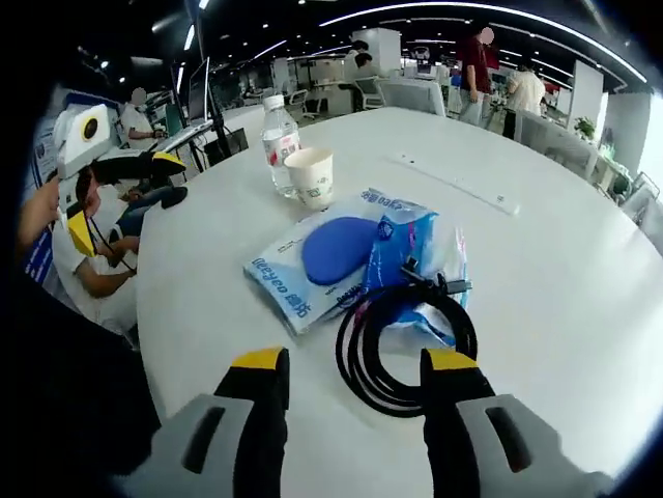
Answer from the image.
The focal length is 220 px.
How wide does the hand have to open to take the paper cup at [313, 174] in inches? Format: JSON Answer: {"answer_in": 2.4}
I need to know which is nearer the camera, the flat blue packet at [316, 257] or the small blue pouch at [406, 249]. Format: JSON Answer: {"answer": "small blue pouch"}
